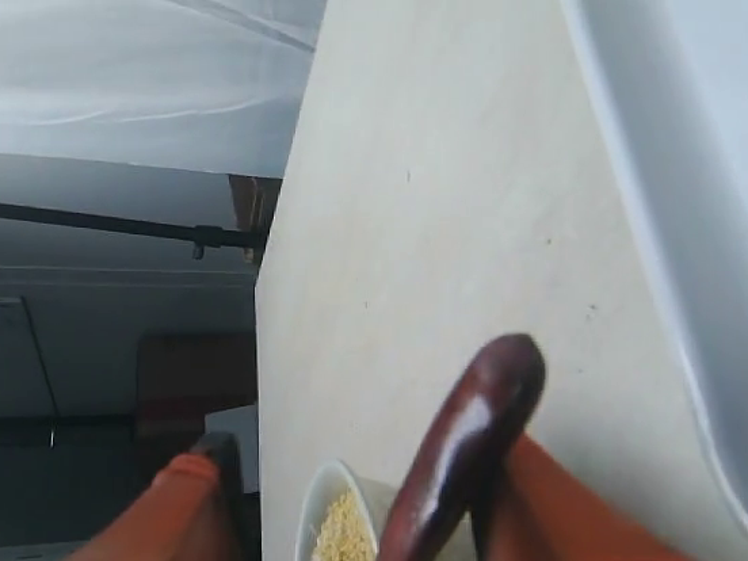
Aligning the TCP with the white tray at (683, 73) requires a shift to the right.
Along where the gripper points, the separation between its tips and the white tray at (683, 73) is 4.9 centimeters.
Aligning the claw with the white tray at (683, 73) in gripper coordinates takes 7.0 centimeters right and 6.8 centimeters up.
